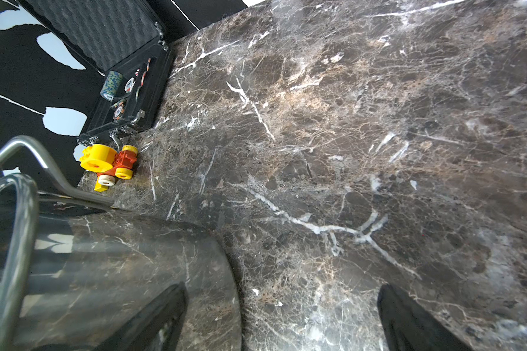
my fingertips and the yellow-and-red toy @ (107, 164), less than 20cm apart?
no
